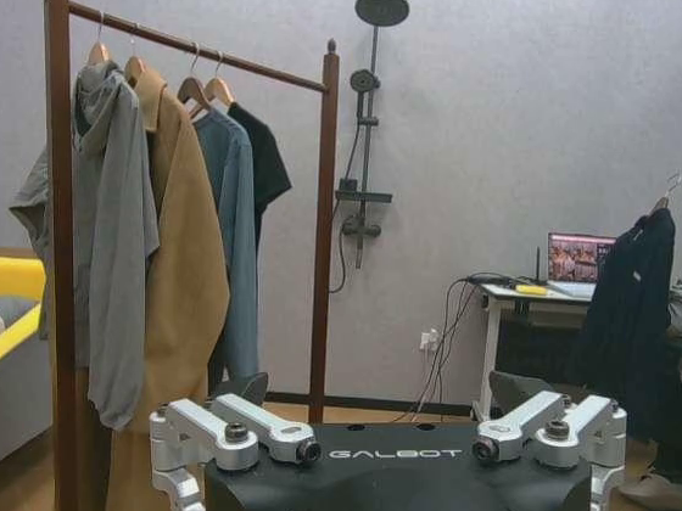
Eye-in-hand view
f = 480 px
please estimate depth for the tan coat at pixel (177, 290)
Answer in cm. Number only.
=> 96.5
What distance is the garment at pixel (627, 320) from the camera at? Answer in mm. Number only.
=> 1482
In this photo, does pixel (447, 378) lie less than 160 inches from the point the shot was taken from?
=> yes
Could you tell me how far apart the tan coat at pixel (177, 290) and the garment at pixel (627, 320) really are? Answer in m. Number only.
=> 1.348
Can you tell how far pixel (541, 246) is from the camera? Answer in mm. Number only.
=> 2422
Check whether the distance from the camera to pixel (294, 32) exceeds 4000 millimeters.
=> no
